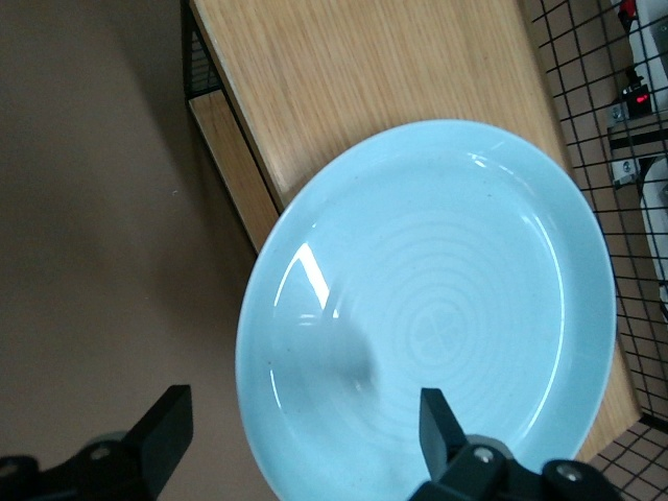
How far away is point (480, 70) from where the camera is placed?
7.53 inches

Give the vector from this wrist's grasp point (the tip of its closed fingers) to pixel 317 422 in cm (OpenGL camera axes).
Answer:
(0.3, -1.1, -0.4)

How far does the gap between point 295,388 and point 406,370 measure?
0.170 feet

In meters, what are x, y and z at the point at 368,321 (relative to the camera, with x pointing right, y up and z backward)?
(0.014, -0.030, -0.173)

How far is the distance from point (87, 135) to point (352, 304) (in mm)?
231

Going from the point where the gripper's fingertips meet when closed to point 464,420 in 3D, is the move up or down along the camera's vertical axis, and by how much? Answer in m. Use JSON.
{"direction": "down", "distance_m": 0.022}

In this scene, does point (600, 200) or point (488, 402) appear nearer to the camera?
point (488, 402)

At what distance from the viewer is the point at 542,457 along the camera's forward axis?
0.201 metres

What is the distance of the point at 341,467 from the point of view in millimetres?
171

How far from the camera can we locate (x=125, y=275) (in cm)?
28.8

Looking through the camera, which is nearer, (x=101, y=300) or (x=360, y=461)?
(x=360, y=461)

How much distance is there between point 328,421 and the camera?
17.0 centimetres

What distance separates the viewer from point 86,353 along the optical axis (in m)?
0.282

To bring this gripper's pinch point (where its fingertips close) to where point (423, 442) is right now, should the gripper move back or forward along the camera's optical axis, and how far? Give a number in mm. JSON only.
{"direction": "back", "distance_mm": 20}

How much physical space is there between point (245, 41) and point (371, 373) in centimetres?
14.5

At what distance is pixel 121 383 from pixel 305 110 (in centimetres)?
24.5

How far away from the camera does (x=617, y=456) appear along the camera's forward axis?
475 mm

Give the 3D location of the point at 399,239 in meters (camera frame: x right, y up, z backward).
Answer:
(0.027, 0.005, -0.175)

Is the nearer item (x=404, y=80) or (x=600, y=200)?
(x=404, y=80)

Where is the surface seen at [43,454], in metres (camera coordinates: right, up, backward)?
(-0.202, -0.140, -0.276)

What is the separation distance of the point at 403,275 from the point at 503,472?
0.091 meters

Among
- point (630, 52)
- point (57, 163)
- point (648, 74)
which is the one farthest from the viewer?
point (630, 52)

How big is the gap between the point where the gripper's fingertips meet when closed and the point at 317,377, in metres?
0.009

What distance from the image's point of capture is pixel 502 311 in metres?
0.197

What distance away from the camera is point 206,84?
0.277m

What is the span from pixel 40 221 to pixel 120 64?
12.2 centimetres

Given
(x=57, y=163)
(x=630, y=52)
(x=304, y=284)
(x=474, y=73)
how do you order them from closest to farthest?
1. (x=304, y=284)
2. (x=474, y=73)
3. (x=57, y=163)
4. (x=630, y=52)
